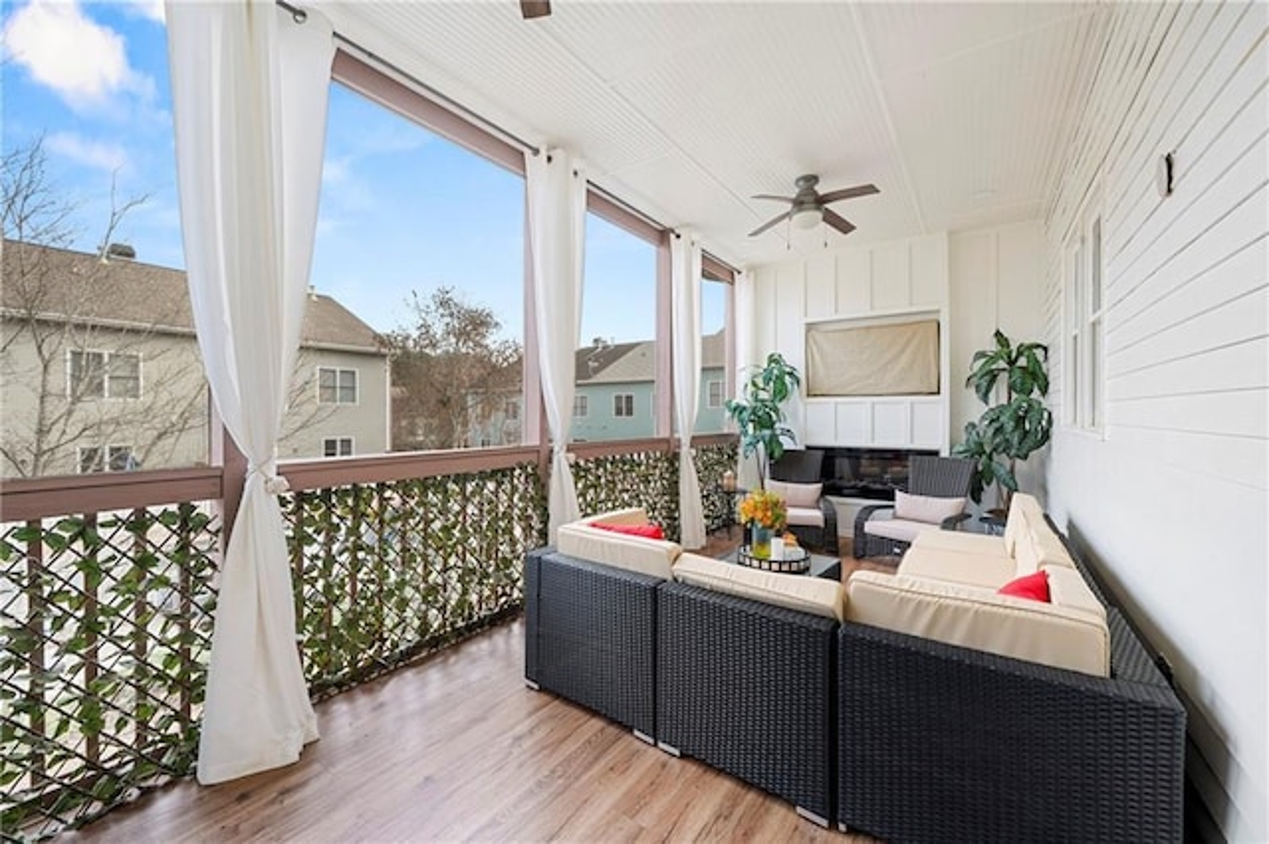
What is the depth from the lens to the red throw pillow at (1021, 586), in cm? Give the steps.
Edge pixels: (998, 589), (1050, 599)
Real size across the line of sight ≈ 20.2 cm
Size in the image = sqrt((1050 - 998)^2 + (599 - 589)^2) = 53 px
Focal length ≈ 530 px
Distance from the camera = focal length * real size / size in the image = 530 * 20.2 / 53 = 202.0 cm
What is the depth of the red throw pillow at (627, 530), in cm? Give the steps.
Edge pixels: (591, 523), (664, 533)
Real size across the line of sight ≈ 37.6 cm
Size in the image = sqrt((664 - 591)^2 + (533 - 523)^2) = 74 px
Distance from the camera = focal length * real size / size in the image = 530 * 37.6 / 74 = 269.3 cm
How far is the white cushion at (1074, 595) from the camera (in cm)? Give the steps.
Edge pixels: (1043, 567), (1105, 618)
Real size across the line of sight ≈ 26.7 cm
Size in the image = sqrt((1105 - 1043)^2 + (618 - 567)^2) = 80 px
Distance from the camera = focal length * real size / size in the image = 530 * 26.7 / 80 = 176.9 cm
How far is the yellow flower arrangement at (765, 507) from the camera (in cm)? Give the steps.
Edge pixels: (737, 509), (787, 509)
Real size across the line of sight ≈ 31.5 cm
Size in the image = 787 - 737 = 50 px
Distance from the camera = focal length * real size / size in the image = 530 * 31.5 / 50 = 333.9 cm
